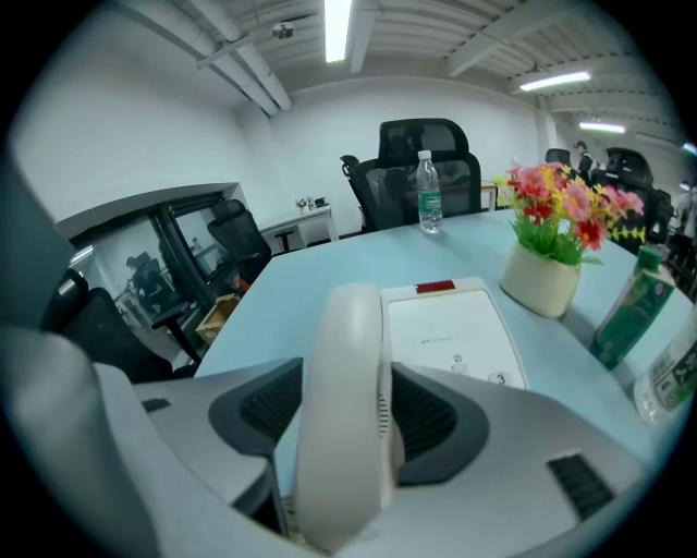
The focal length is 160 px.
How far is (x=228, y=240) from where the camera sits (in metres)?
1.263

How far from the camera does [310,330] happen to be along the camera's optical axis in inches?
9.72

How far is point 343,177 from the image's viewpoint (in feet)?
7.951

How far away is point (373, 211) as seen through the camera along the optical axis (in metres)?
0.574

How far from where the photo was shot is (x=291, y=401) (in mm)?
88

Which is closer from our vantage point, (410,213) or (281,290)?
(281,290)

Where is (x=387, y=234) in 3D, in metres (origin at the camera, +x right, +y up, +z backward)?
(0.127, 0.143, -0.521)

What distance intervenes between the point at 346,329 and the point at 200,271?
1.898m

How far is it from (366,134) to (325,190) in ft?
3.744

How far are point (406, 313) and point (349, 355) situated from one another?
0.063 m

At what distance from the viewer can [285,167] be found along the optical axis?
2.268 meters

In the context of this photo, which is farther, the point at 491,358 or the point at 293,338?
the point at 293,338

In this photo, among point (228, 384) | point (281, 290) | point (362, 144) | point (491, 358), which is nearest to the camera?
point (228, 384)

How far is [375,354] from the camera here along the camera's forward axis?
4.87 inches

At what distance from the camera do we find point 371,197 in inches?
21.88

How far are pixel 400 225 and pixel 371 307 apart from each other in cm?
49.9

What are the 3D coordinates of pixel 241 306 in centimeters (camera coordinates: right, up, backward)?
(-25.4, -6.7, -34.8)
